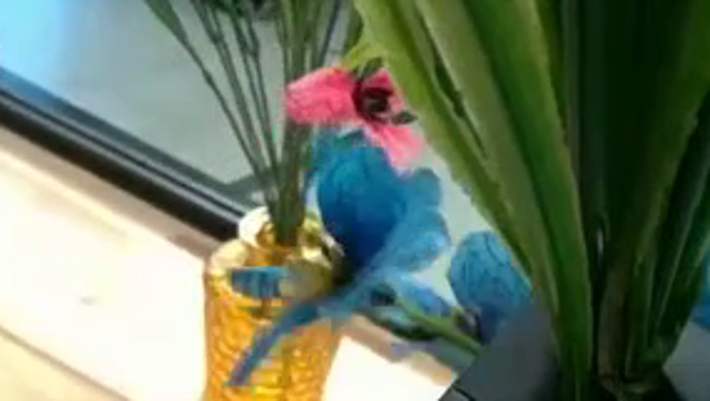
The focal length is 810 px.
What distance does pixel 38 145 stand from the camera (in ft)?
2.02

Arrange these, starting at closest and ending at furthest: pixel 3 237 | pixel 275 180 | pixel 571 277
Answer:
1. pixel 571 277
2. pixel 275 180
3. pixel 3 237

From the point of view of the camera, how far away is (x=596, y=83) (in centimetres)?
6.9

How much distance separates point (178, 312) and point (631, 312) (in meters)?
0.43

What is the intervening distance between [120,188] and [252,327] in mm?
233

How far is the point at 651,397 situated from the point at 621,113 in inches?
1.14

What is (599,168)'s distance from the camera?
72 mm

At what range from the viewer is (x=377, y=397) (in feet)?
1.47

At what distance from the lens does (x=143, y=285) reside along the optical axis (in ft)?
1.65

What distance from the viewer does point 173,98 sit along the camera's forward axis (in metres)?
2.60

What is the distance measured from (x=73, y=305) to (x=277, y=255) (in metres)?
0.15

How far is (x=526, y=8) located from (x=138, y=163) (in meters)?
0.54

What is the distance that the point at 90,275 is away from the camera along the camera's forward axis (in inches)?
19.85

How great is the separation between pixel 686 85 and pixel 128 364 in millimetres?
416

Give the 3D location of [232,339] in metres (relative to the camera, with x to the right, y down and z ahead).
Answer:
(-0.054, 0.065, 0.401)

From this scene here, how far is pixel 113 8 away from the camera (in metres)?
3.15

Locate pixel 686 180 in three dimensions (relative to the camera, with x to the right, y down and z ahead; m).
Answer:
(0.030, -0.002, 0.070)

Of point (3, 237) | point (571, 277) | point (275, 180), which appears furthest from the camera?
point (3, 237)

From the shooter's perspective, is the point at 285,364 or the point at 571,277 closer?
the point at 571,277

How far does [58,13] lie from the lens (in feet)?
9.89

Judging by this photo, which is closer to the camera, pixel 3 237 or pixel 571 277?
pixel 571 277

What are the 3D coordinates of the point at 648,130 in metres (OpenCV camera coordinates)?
(0.026, -0.006, 0.069)
